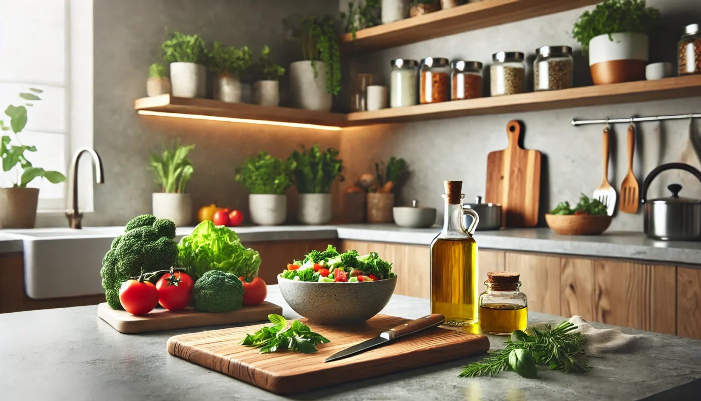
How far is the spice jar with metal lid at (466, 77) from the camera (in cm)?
330.5
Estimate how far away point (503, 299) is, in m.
1.183
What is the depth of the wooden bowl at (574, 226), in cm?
269.9
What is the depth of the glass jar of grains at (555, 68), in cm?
297.7
